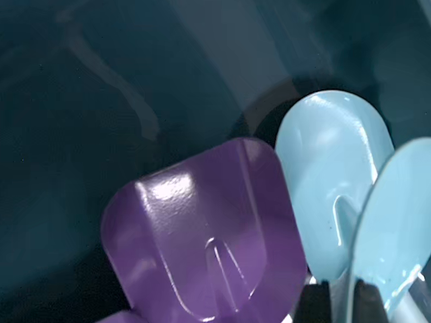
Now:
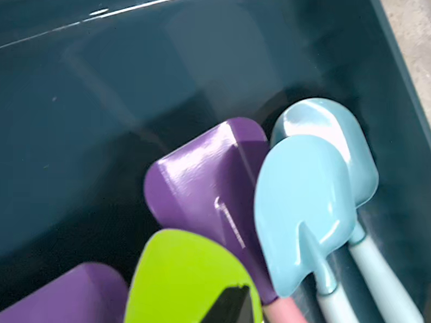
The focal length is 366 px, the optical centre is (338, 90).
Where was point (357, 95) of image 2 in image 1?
[377, 83]
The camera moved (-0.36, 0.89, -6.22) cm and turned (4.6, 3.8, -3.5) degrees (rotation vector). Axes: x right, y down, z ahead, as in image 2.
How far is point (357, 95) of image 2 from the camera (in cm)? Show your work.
Same point in image 1: (377, 83)
Lens distortion: small
Corrected for the turn = (377, 83) rotated by (-4.6, -3.8, 3.5) degrees = (352, 114)
Disparity in y = 114 - 95 = 19 px
Pixels from centre = 114 - 90 = 24 px
Depth = (focal length · move down - pixels from centre · move ahead) / disparity = (366 · 0.89 - 24 · (-6.22)) / 19 = (325.74 - (-149.28)) / 19 = 475.02 / 19 = 25.0 cm
